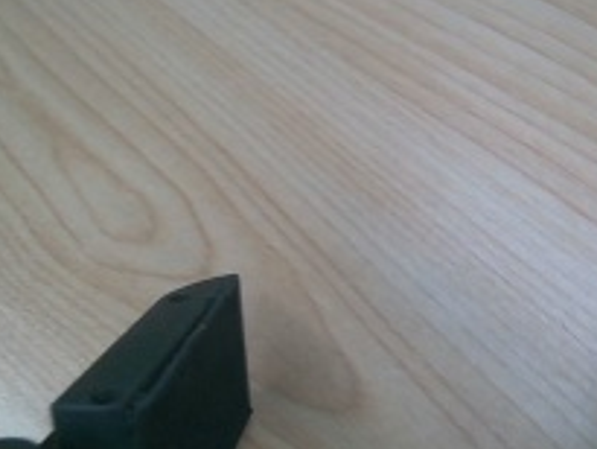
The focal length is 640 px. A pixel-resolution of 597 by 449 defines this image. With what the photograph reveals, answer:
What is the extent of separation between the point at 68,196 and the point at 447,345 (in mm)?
78

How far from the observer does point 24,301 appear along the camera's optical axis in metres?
0.121

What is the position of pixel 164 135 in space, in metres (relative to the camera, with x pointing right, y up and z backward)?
(-0.026, 0.018, -0.137)

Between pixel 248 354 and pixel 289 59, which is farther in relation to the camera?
pixel 289 59

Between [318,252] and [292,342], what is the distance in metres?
0.018

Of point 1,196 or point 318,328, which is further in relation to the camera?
point 1,196

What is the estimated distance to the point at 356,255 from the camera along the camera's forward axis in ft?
0.381

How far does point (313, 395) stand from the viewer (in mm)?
104

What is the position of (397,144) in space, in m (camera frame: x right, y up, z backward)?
(0.020, 0.016, -0.128)

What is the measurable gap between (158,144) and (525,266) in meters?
0.077

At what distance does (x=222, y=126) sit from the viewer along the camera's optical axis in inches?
5.36

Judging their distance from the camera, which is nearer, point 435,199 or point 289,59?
point 435,199

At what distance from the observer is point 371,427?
0.099 meters

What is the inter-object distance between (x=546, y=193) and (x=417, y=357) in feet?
0.137

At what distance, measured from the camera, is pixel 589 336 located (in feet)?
0.333

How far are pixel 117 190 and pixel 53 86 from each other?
0.108ft

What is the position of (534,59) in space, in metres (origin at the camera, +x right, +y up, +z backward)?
(0.052, 0.037, -0.136)

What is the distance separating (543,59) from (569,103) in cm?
1.3

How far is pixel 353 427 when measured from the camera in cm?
10.0

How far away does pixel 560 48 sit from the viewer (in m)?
0.136

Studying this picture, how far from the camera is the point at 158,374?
0.217ft
